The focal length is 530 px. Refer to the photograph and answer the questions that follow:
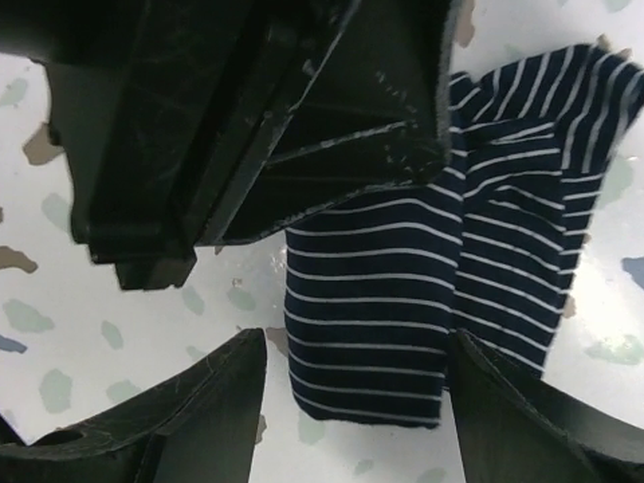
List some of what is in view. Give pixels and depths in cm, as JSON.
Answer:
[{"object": "underwear", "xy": [482, 283], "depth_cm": 16.3}]

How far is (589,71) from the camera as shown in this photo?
158mm

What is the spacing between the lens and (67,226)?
0.664ft

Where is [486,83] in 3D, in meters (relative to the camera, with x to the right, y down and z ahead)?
(0.053, -0.050, 0.168)

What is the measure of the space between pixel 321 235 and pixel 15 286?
13.1cm

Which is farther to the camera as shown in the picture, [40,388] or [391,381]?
[40,388]

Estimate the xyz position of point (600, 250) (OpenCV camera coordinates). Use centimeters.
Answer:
(9.6, 0.3, 17.6)

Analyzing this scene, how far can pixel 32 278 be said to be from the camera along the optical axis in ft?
0.679

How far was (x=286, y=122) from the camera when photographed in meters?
0.084

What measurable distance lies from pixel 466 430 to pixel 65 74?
0.106m

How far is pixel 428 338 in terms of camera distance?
0.150m

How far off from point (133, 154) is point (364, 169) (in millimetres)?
72

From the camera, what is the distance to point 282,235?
0.192 m

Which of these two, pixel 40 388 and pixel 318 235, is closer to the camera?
pixel 318 235

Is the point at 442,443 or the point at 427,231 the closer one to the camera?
the point at 427,231

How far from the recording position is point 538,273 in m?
0.163

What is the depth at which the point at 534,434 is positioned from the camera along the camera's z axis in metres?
0.073
